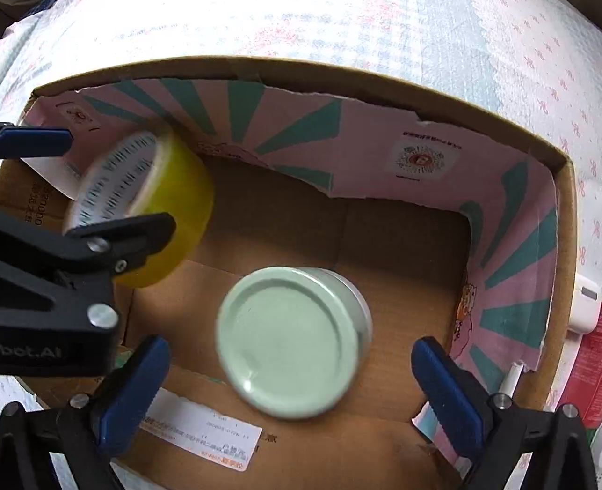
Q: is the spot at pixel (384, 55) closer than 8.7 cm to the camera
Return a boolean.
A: false
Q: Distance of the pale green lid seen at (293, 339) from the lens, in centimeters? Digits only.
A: 13.1
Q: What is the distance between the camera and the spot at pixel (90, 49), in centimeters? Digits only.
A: 24.5
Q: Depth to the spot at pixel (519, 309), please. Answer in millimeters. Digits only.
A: 94
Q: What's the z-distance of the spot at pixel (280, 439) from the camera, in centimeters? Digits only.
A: 11.9
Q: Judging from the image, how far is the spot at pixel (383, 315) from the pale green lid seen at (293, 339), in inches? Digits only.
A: 2.6
